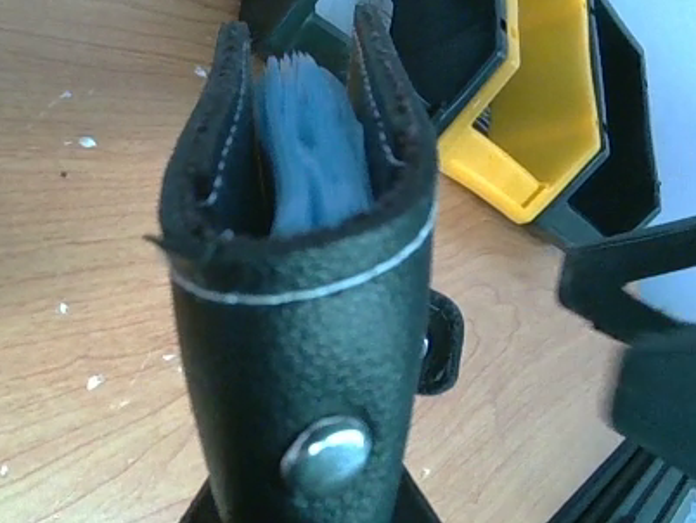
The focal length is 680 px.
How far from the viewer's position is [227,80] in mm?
71

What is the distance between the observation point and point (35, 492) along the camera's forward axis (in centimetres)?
20.3

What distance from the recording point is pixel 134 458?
0.232 metres

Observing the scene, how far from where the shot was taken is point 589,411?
55.6cm

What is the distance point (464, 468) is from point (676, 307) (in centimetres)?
42.2

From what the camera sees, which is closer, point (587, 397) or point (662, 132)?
point (587, 397)

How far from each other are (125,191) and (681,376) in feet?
0.637

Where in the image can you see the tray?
(527, 75)

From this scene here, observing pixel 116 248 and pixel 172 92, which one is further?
pixel 172 92

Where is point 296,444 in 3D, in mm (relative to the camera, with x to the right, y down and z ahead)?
(-4, 13, 50)

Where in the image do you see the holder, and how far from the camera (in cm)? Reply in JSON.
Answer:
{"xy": [302, 333], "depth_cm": 4.6}

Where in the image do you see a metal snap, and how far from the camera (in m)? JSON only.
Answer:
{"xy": [328, 454], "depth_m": 0.050}

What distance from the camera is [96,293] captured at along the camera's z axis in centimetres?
22.9

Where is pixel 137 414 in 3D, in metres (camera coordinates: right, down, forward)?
(-0.074, 0.054, 0.235)

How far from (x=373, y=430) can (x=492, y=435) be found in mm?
397

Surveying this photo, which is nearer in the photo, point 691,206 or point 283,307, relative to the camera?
point 283,307

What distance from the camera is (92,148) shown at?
235 millimetres

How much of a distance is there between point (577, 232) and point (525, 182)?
0.294 ft

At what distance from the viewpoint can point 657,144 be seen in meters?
0.715

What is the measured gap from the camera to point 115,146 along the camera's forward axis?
24.3 centimetres
